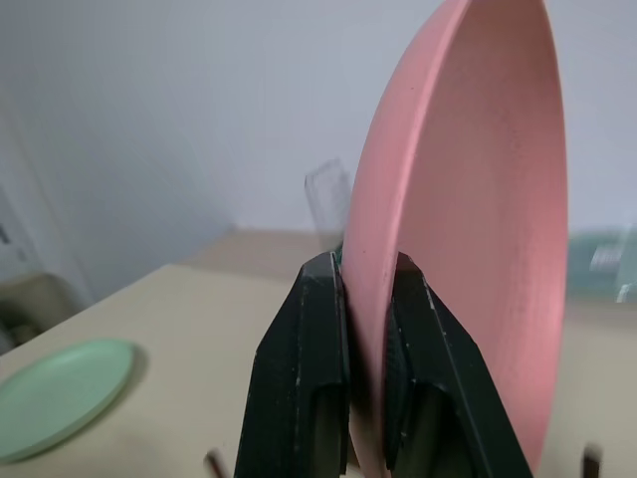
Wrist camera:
Is the spot at 106,421 nearer the camera than the spot at 198,137 is?
A. Yes
B. No
A
Distance between the spot at 198,137 and the spot at 446,30 please
A. 855 mm
B. 1779 mm
C. 1233 mm
D. 593 mm
A
which is deeper the spot at 446,30 or the spot at 125,398
A. the spot at 446,30
B. the spot at 125,398
B
The spot at 174,38 is how far from the camera?
A. 406 mm
B. 786 mm
B
For this photo, is the spot at 328,190 or the spot at 138,375 closer to the camera?
A. the spot at 328,190
B. the spot at 138,375
B
